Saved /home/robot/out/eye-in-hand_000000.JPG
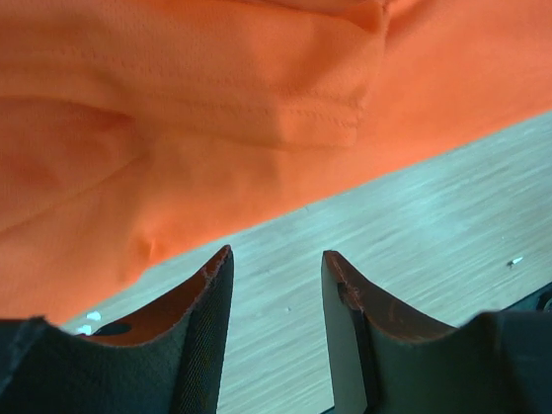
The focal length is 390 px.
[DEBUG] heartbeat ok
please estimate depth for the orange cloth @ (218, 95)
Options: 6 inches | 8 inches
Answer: 6 inches
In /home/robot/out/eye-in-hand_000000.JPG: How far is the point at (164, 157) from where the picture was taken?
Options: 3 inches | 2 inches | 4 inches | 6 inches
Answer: 6 inches
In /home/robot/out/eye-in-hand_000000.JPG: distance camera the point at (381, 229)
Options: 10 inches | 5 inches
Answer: 10 inches
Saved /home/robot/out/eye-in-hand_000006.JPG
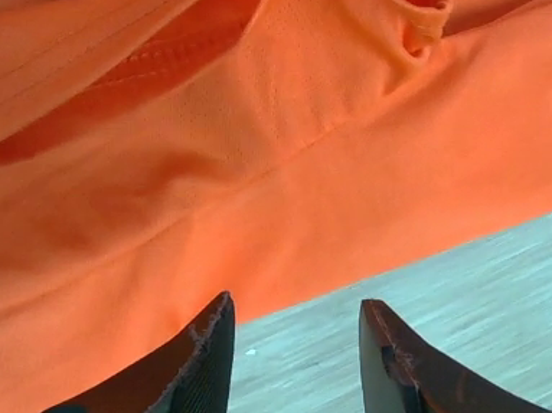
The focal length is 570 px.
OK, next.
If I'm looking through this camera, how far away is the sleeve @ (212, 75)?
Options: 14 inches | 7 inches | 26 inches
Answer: 7 inches
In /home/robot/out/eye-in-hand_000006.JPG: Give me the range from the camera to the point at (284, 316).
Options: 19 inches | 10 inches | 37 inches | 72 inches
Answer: 10 inches
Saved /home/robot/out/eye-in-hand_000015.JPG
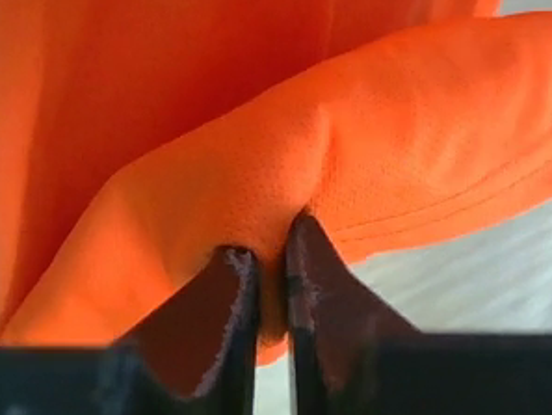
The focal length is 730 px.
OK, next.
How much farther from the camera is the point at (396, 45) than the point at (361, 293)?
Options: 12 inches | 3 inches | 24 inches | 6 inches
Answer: 3 inches
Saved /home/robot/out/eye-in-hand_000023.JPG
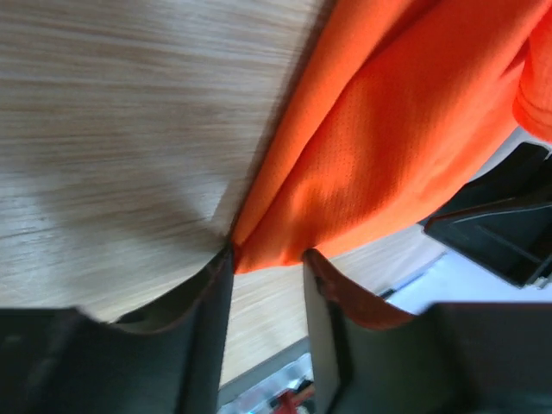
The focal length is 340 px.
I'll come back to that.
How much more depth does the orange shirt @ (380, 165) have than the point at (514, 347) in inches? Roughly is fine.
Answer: 3 inches
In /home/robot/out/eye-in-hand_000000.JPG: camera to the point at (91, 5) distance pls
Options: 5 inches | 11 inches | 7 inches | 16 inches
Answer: 5 inches
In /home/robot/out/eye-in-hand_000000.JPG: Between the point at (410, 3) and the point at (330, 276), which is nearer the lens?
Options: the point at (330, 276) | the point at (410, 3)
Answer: the point at (330, 276)
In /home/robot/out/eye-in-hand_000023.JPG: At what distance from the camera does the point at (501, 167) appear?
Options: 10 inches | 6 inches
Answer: 10 inches
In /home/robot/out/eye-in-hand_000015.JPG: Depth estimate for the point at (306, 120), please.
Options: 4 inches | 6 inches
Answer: 6 inches
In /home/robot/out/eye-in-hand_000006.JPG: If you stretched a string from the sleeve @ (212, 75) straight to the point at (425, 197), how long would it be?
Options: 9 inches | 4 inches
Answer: 4 inches
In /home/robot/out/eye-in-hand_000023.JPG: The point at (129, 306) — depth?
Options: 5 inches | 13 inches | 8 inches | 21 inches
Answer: 5 inches
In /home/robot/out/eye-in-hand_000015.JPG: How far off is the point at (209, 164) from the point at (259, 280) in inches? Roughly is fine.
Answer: 1 inch
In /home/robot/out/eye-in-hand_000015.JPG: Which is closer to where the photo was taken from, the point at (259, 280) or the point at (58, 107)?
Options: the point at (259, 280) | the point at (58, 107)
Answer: the point at (259, 280)
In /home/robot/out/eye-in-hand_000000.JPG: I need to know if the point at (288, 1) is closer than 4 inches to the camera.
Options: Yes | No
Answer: No
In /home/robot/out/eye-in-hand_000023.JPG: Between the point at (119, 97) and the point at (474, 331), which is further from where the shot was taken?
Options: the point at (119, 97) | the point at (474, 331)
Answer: the point at (119, 97)
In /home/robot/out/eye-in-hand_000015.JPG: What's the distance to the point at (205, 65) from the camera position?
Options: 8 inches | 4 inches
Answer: 8 inches
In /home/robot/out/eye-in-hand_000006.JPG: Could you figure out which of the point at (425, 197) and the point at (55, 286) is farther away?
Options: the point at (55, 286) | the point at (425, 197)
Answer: the point at (425, 197)
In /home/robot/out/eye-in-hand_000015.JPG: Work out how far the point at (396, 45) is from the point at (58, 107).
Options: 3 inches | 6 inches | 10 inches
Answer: 3 inches
